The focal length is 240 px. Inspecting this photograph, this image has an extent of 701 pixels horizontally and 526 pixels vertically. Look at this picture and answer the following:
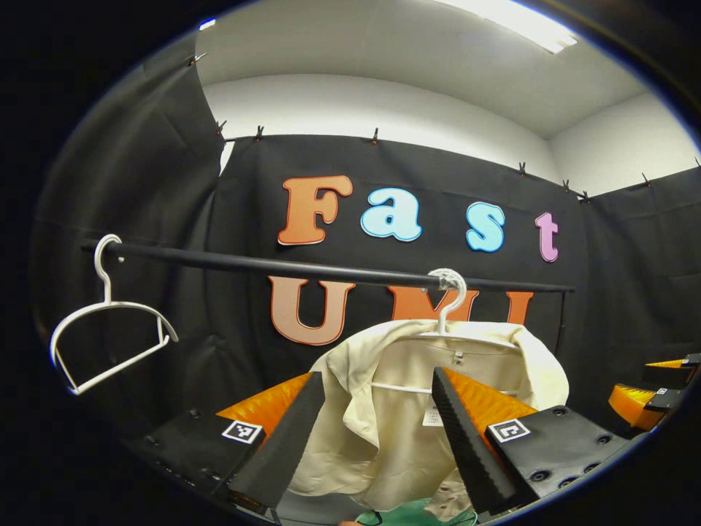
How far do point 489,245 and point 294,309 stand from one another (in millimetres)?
823

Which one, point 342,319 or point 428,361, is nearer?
point 428,361

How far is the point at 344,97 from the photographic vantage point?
134.2 centimetres

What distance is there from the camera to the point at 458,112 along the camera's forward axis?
153.0 cm

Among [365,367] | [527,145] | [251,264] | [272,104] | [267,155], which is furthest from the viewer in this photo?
[527,145]

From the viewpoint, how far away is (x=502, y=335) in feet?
0.77

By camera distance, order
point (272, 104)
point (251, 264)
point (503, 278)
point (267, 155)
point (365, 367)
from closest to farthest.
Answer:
point (251, 264), point (365, 367), point (503, 278), point (267, 155), point (272, 104)

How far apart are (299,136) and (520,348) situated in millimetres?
1308

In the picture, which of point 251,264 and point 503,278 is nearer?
point 251,264

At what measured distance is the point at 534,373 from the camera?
0.589 feet

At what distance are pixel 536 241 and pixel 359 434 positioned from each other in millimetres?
1103

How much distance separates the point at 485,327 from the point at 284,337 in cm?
76.3

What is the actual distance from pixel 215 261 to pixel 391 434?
36.8cm

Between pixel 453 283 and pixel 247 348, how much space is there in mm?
879

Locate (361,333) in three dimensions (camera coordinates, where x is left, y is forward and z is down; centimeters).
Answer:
(-1.4, 31.8, 11.4)

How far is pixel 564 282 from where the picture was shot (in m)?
0.79

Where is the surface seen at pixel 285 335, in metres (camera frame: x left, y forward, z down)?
(0.258, 0.838, 0.314)

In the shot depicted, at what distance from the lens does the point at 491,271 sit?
31.94 inches

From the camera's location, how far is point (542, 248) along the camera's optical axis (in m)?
0.82

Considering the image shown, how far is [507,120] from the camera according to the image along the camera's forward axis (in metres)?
1.61

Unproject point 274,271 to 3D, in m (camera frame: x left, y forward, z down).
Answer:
(0.078, 0.228, 0.009)

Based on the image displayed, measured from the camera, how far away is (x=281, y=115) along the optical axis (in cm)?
127.8

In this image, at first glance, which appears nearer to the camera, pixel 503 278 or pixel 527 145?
pixel 503 278
